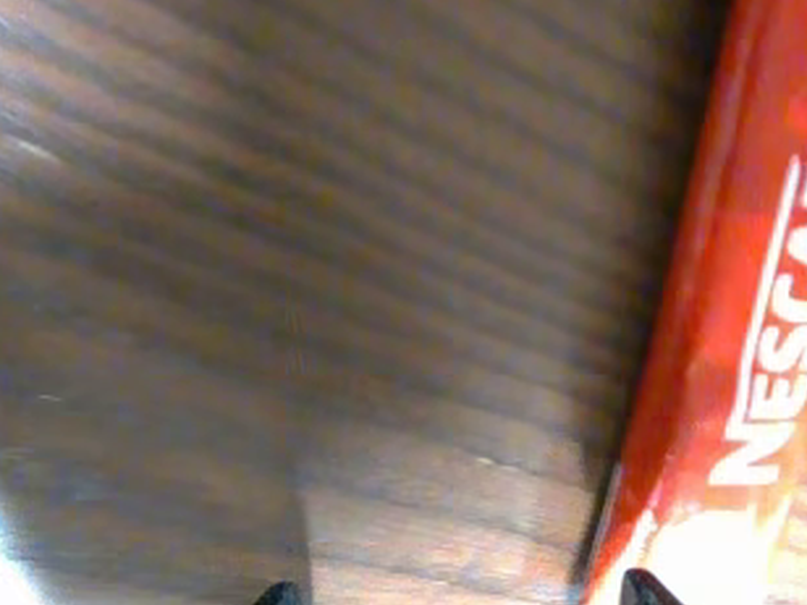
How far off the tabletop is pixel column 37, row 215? Its height is 0.0 inches.
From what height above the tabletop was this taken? The camera is at 3.1 inches.
